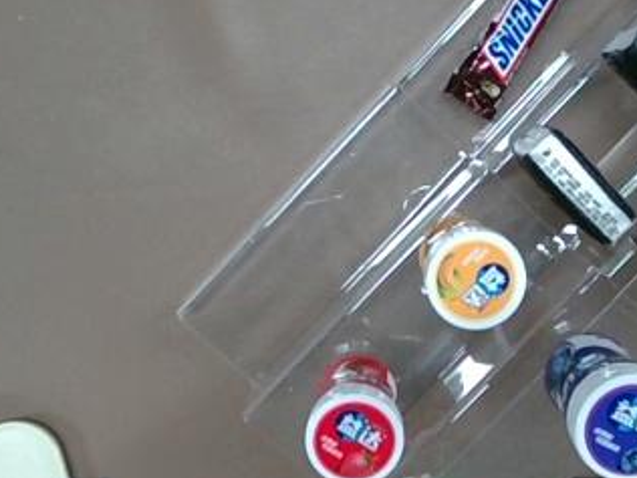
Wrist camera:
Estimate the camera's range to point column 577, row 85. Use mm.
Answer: 540 mm
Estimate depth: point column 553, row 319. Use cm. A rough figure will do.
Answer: 55 cm
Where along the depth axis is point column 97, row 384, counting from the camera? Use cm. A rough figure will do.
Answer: 60 cm
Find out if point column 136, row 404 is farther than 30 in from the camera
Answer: no
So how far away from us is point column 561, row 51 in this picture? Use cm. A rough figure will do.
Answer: 54 cm
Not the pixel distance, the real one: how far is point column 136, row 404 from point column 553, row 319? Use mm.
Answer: 306 mm
